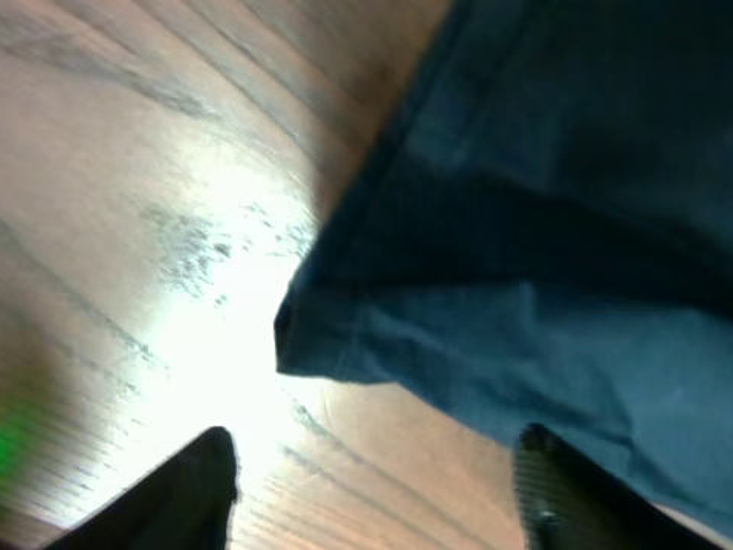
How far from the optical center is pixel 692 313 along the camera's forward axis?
0.449 feet

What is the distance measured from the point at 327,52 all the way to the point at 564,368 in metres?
0.109

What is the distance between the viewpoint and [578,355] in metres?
0.144

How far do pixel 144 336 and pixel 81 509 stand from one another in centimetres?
8.3

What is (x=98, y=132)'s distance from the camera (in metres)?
0.119

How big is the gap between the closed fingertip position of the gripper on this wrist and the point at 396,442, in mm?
71

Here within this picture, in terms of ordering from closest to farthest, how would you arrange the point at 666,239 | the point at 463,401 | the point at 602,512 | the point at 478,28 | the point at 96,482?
the point at 602,512 < the point at 478,28 < the point at 666,239 < the point at 463,401 < the point at 96,482

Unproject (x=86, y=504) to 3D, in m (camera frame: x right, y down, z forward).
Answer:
(-0.100, 0.082, 0.177)

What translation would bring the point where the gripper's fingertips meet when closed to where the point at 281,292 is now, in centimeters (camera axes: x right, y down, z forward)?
(-2.5, -2.9, 4.3)

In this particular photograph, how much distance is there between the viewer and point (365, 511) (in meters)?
0.178

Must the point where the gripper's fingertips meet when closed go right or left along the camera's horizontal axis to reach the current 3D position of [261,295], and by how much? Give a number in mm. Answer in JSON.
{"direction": "left", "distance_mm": 30}

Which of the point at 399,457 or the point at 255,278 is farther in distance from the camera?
the point at 399,457

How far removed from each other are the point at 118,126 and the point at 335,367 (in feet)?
0.274

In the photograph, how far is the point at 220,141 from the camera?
0.120 m

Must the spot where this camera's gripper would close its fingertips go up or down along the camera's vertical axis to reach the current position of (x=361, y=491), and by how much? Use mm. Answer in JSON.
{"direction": "down", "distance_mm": 42}

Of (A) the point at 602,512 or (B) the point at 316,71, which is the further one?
(B) the point at 316,71

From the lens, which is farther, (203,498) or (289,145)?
(289,145)

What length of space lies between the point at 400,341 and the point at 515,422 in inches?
1.91

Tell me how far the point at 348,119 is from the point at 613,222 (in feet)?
0.239

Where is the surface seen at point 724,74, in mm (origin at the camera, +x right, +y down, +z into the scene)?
(83, -47, 112)

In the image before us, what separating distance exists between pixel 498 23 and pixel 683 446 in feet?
0.475

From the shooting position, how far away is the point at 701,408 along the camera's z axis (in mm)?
151

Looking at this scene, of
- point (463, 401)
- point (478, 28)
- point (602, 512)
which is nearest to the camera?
point (602, 512)

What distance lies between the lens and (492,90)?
0.114 metres

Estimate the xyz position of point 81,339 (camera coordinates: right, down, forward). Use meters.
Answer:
(-0.083, 0.019, 0.146)

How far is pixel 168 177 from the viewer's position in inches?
4.88

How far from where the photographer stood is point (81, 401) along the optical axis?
15.6 centimetres
